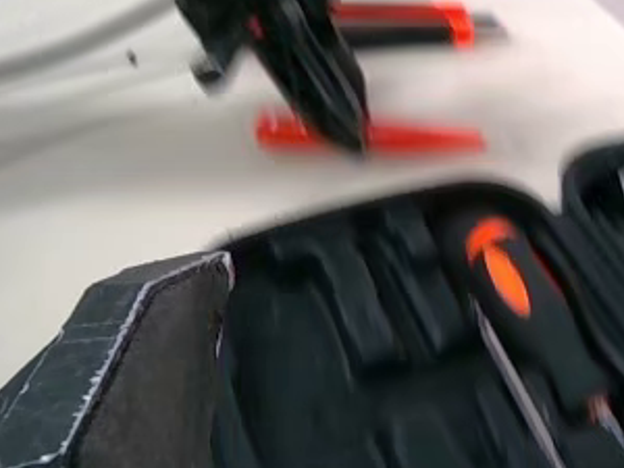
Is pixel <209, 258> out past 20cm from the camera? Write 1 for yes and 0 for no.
0
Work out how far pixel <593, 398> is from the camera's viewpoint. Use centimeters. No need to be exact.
about 25cm
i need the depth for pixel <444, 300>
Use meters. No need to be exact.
about 0.29m
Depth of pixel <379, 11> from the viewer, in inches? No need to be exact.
about 17in
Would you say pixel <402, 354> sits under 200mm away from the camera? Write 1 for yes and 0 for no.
0
